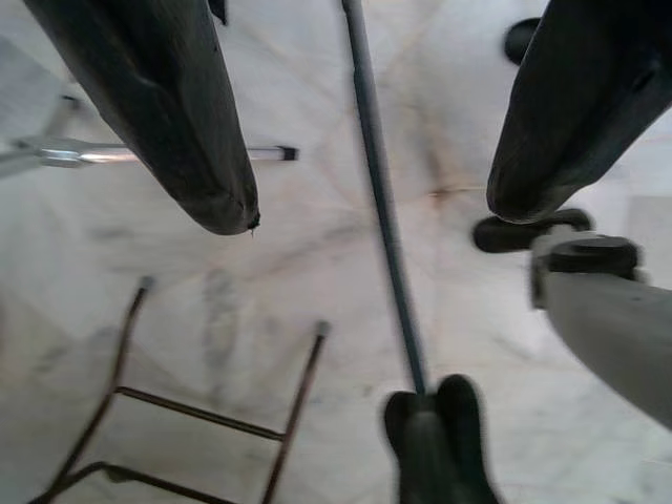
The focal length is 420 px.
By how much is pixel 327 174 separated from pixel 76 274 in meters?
0.622

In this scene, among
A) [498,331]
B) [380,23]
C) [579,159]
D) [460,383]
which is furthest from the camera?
[498,331]

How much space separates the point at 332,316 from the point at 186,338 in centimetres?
34.3

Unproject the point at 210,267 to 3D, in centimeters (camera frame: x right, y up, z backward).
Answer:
(-25.9, -2.5, -87.9)

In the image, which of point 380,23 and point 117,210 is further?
point 117,210

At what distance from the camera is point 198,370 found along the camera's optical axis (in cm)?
97.0

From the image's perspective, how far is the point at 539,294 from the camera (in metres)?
0.438

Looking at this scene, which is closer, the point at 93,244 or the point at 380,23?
the point at 380,23

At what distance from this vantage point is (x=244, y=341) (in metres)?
0.923

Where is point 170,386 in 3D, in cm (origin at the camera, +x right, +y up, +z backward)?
(-39.0, -31.3, -100.1)

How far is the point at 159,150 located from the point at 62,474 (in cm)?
96.3

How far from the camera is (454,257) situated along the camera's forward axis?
774mm

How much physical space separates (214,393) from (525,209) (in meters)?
1.004

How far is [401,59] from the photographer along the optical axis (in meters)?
0.685

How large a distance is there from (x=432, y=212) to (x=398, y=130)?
0.154 m

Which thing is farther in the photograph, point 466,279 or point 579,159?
point 466,279

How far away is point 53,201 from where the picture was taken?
900mm

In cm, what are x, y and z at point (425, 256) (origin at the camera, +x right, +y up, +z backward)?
(16.7, -0.3, -78.3)

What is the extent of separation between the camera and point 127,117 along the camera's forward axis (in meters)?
0.062

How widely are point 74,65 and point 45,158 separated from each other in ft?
1.805

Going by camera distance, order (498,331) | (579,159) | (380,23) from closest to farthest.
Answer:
(579,159), (380,23), (498,331)

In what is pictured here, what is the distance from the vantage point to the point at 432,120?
0.706 meters

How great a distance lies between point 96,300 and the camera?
0.956m
